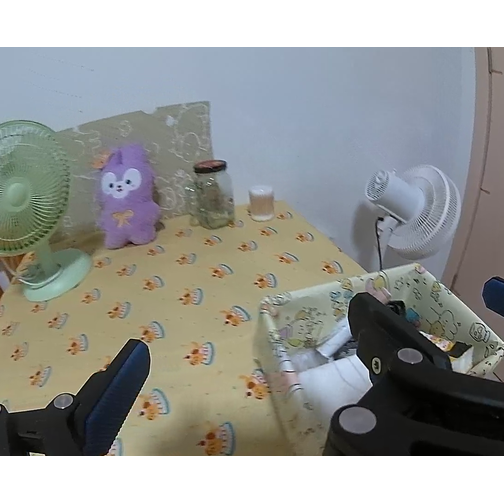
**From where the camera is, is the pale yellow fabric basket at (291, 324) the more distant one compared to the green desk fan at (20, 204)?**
No.

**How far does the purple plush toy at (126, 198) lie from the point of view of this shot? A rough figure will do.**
0.54 m.

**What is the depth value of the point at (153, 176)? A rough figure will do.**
0.58 m.

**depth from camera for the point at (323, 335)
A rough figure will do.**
0.29 m.

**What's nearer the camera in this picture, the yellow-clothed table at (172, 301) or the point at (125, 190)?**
The yellow-clothed table at (172, 301).

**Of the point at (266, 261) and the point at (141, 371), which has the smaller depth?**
The point at (141, 371).

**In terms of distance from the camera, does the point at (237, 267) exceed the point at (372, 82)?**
No.

